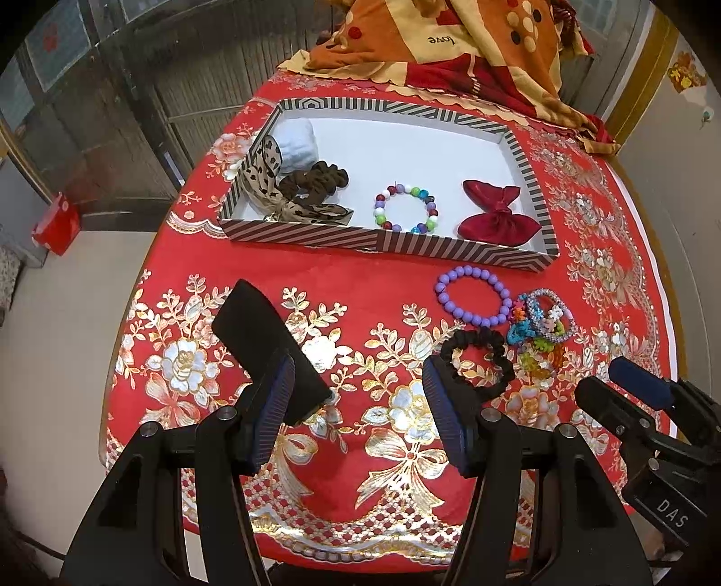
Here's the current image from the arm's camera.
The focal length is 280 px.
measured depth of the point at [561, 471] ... 47 mm
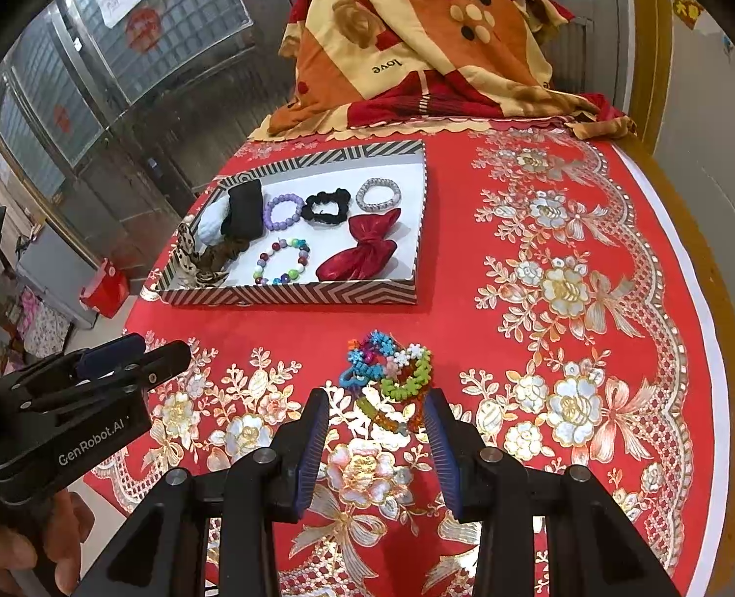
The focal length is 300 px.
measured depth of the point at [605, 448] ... 152 mm
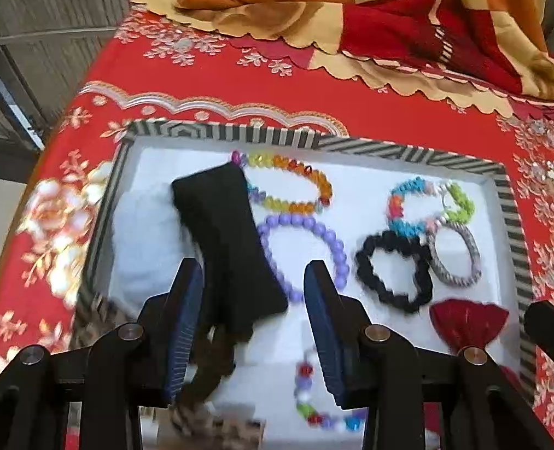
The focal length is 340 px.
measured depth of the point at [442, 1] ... 340 mm
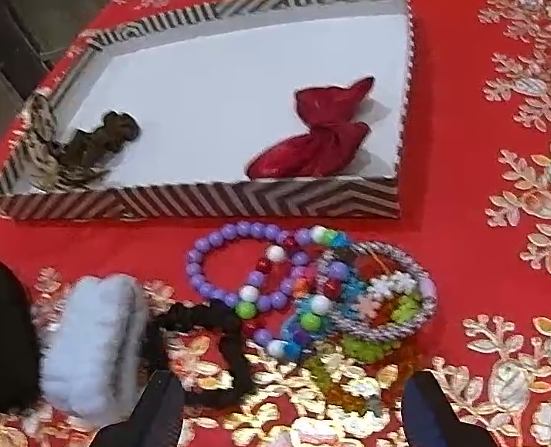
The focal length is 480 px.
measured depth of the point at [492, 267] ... 234 mm
